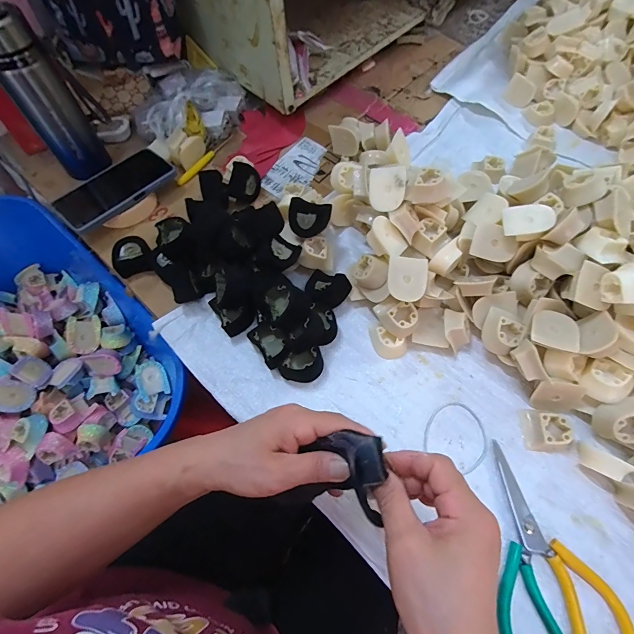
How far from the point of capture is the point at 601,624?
292 mm

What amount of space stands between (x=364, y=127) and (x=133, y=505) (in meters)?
0.525

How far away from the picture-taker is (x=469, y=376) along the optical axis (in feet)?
1.291

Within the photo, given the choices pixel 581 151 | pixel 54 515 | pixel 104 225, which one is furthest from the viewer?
pixel 581 151

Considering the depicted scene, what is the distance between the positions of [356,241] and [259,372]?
0.223 meters

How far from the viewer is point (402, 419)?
373 millimetres

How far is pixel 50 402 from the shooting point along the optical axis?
1.648 ft

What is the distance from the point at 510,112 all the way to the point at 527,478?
0.555m

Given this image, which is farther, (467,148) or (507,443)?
(467,148)

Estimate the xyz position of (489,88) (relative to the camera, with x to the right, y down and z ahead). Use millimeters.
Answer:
(294, -390, 585)

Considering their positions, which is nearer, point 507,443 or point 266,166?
point 507,443

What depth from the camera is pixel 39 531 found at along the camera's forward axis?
0.792 ft

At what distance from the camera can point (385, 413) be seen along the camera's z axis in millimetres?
377

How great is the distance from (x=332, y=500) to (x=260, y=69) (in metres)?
0.583

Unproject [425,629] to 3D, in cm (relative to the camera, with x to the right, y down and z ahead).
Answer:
(5.9, 17.0, 18.6)

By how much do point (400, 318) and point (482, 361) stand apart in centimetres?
11.1

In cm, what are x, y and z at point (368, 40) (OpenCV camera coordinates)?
(8.6, -46.6, 57.6)

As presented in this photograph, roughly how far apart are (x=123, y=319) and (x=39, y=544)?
390 mm

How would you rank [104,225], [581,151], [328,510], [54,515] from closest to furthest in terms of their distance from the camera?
[54,515]
[328,510]
[104,225]
[581,151]

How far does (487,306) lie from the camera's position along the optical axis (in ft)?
1.277

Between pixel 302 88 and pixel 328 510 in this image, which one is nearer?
pixel 328 510

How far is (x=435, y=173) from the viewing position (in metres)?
0.387

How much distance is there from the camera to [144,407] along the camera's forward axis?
531mm
